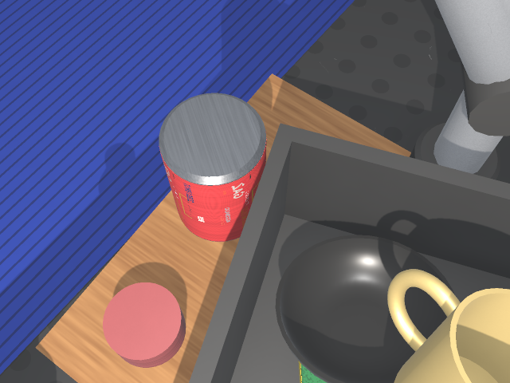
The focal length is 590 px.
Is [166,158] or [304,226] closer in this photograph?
[166,158]

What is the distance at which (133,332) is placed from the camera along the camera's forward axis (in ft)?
1.374

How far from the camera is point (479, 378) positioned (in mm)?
356

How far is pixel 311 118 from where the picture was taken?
53.5cm

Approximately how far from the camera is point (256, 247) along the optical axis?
1.170 feet

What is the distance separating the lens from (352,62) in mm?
563

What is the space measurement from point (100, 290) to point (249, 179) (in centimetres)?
16.0

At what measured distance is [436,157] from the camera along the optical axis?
47.4 cm

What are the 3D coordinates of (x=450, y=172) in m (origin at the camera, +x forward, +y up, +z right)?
(0.374, 0.012, 0.125)

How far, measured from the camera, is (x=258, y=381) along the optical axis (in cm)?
43.0

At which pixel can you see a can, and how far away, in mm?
(213, 163), 389 mm

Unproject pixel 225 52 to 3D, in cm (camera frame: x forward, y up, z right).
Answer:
(143.1, 34.0, -7.1)

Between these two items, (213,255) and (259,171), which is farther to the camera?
(213,255)

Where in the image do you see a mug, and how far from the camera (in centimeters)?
[472, 333], 34.3 centimeters

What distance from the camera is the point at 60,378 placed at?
0.435m

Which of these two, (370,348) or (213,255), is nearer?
(370,348)

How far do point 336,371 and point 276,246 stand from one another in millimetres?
122

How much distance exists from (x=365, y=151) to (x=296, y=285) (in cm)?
11.1

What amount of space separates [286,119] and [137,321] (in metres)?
0.226
